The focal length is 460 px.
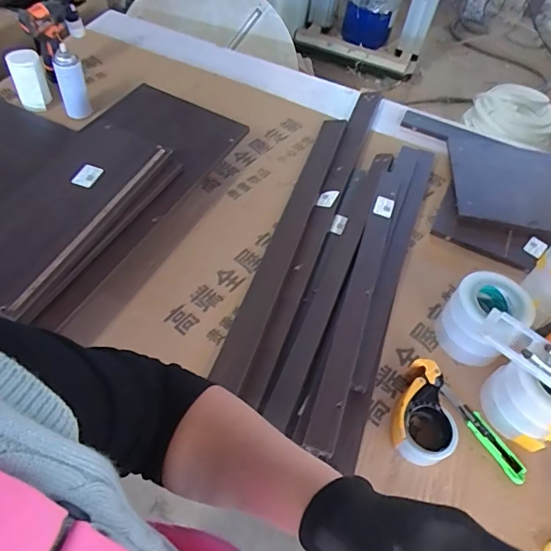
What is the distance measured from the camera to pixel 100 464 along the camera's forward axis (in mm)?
232

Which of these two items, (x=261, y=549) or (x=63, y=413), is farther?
(x=261, y=549)

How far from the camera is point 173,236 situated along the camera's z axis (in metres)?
1.008

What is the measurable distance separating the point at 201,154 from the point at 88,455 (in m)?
0.961

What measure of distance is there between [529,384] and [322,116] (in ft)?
3.030

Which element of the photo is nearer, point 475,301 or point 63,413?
point 63,413

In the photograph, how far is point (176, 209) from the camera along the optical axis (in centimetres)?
102.7

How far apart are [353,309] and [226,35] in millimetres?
1365

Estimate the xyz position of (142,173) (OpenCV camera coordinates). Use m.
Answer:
(-0.289, -0.221, 1.002)

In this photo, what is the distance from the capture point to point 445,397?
34.55 inches

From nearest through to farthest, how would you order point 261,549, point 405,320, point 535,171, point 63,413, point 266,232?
point 63,413
point 405,320
point 266,232
point 261,549
point 535,171

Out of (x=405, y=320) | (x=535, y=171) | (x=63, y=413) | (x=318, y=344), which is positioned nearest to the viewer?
(x=63, y=413)

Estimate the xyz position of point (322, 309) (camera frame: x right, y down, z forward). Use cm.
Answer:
(9.4, 6.8, 92.8)

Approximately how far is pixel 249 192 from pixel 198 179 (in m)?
0.133

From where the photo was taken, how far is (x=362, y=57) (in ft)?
8.548

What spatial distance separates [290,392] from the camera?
811 millimetres

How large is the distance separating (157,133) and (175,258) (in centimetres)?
41.5

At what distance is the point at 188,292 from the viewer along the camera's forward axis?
3.141 feet

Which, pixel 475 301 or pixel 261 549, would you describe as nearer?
pixel 475 301

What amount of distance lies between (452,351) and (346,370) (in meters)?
0.256

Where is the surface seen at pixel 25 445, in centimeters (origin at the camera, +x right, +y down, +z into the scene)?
(-10.8, 7.3, 19.9)

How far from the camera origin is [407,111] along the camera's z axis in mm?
1451

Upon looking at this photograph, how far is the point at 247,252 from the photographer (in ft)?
3.392
